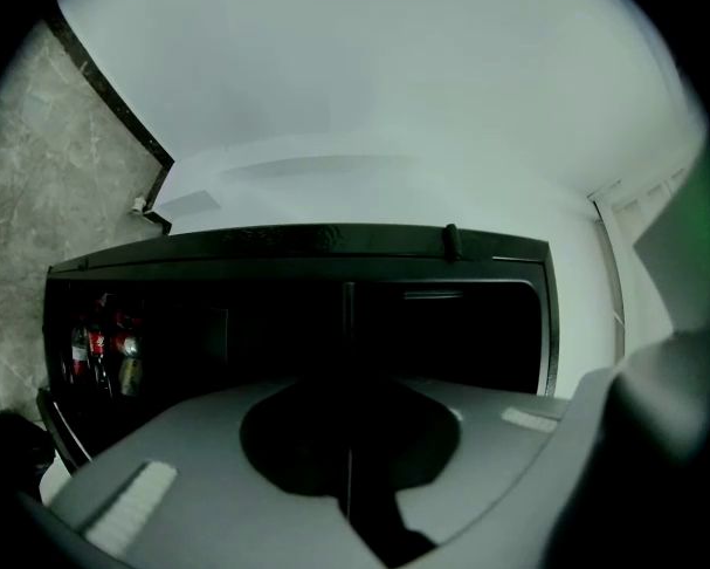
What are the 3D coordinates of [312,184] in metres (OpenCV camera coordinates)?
(-0.139, -0.333, 0.528)

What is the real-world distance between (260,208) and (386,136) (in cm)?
52.8

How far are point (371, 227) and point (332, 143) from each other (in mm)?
646

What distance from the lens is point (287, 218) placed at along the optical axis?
515mm

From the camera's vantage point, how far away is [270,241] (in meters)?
0.092

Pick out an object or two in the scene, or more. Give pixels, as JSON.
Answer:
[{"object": "shelf", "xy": [347, 321]}]

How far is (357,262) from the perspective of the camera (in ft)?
0.356

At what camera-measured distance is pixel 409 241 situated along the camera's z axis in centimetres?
9.6

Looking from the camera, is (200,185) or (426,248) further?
(200,185)

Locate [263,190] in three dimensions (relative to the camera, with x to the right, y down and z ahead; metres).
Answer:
(-0.313, -0.325, 0.521)

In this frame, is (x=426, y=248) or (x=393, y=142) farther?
(x=393, y=142)

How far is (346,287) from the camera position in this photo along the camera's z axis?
0.109 m

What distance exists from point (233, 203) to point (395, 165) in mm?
592

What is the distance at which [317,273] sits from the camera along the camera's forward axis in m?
0.108

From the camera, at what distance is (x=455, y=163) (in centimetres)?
55.6

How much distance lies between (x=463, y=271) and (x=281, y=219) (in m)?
0.545

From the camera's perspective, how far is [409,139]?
1.772 ft
